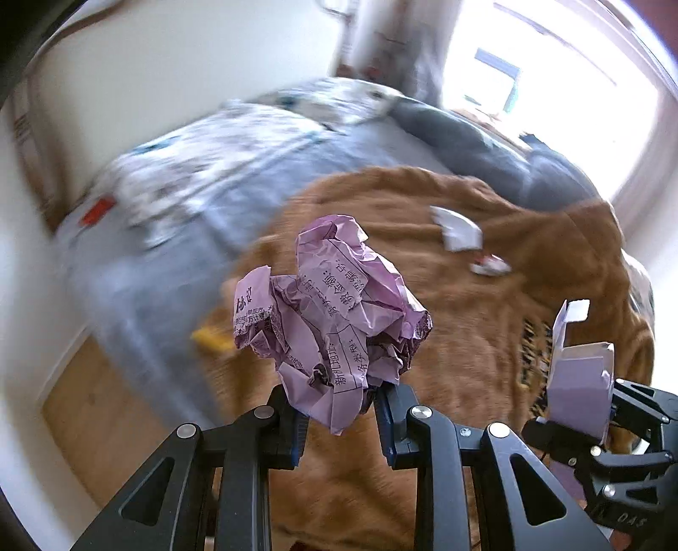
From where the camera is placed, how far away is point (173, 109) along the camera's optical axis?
1.738 feet

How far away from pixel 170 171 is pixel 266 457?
1.801 ft

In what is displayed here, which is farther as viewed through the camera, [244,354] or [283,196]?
[283,196]

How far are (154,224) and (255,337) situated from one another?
44.0cm

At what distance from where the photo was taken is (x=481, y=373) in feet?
1.15

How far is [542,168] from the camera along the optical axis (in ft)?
1.73

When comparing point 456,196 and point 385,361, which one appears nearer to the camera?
point 385,361

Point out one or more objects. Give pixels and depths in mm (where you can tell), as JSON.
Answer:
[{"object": "grey pillow", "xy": [466, 140], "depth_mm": 750}, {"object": "bright window", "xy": [550, 85]}, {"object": "crumpled purple paper ball", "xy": [334, 314], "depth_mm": 81}, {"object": "blue-grey patterned cover", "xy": [203, 177], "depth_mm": 420}, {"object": "brown blanket", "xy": [466, 338], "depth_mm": 380}]

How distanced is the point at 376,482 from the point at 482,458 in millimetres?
232

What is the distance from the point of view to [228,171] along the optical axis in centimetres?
45.9

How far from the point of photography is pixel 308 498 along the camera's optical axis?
0.691 feet

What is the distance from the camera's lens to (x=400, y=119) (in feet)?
3.03

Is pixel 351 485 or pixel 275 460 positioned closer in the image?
pixel 275 460

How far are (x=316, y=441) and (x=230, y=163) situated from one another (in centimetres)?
53.2

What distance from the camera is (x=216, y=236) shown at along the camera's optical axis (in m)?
0.41

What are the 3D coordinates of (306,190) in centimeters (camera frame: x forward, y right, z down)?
(46.7, -6.7, -19.5)

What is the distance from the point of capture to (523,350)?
1.286ft

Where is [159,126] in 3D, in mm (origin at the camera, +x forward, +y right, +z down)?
(526, -560, -514)
